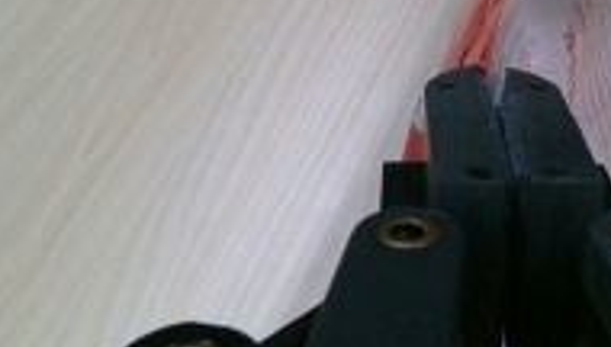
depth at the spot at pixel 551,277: 8.2 centimeters
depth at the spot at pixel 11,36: 49.4 centimeters
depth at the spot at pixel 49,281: 41.4 centimeters
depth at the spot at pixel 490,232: 8.5 centimeters
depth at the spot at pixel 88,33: 48.0 centimeters
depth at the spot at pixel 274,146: 41.0 centimeters
